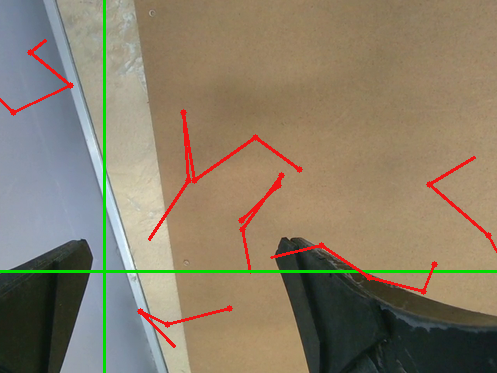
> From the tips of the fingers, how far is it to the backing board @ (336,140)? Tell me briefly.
Measured from the fingertips, the backing board @ (336,140) is 134 millimeters away.
